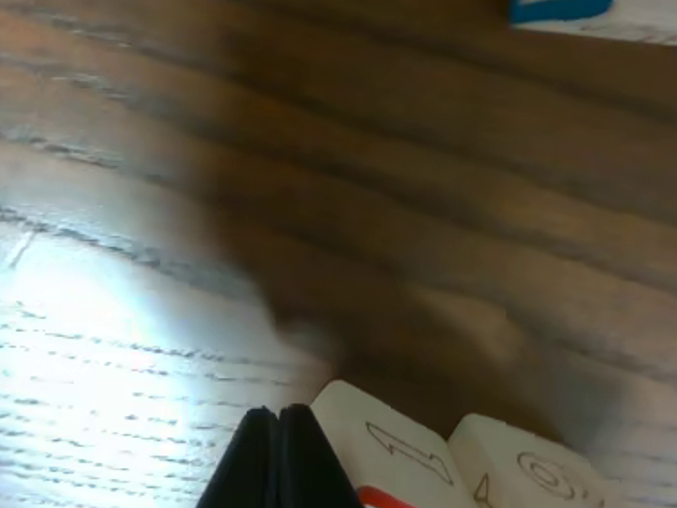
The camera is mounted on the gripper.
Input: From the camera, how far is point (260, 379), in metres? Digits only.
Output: 0.12
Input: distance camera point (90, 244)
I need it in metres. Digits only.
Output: 0.10
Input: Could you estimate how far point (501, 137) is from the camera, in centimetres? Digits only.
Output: 11
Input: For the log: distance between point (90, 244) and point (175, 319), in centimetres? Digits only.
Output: 2
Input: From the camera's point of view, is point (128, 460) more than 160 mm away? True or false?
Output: false
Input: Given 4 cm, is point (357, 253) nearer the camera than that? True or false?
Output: false
